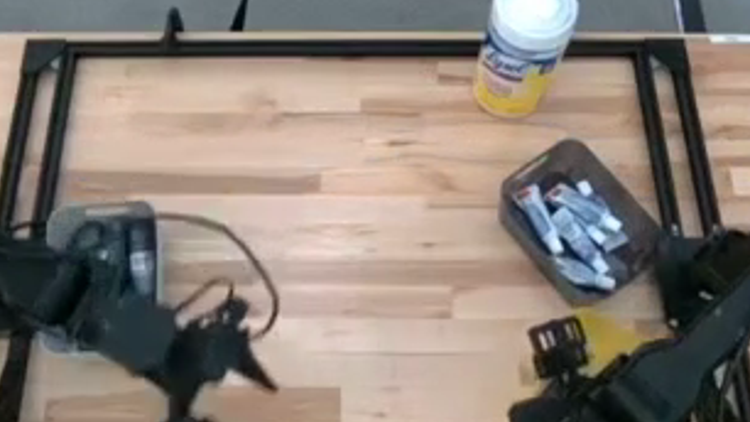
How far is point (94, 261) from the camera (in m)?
0.746
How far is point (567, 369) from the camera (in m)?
0.811
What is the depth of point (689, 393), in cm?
62.1
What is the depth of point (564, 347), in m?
0.812
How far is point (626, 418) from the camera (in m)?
0.638
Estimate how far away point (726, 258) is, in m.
0.874
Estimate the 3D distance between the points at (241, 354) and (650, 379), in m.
0.395
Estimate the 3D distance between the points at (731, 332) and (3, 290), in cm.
62.3
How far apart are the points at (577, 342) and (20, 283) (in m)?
0.554
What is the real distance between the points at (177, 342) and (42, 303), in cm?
13.0
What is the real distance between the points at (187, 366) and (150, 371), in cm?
5.6
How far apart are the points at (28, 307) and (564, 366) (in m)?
0.534
